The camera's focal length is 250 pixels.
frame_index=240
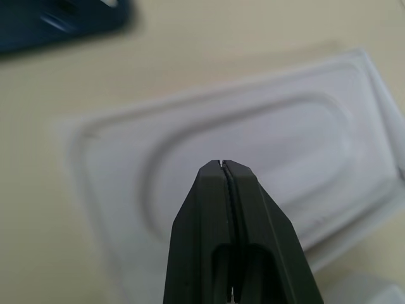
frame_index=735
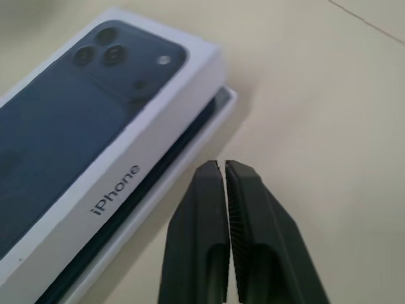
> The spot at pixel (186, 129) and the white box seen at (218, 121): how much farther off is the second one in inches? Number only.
0.9
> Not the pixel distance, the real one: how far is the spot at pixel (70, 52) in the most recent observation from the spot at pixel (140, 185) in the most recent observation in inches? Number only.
3.4
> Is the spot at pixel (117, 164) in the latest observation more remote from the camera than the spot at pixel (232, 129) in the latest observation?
no
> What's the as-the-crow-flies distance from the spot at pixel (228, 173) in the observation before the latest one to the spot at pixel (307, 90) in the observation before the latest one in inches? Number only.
4.2
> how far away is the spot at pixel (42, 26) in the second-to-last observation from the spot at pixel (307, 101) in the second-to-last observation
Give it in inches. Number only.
6.0
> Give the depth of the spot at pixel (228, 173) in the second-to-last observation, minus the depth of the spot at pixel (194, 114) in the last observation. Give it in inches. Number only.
-1.6
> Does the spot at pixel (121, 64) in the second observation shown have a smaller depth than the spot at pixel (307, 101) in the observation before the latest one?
yes
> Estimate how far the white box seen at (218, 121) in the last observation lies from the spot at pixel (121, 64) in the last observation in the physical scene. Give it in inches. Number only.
2.5
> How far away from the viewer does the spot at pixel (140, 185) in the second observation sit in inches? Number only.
4.9
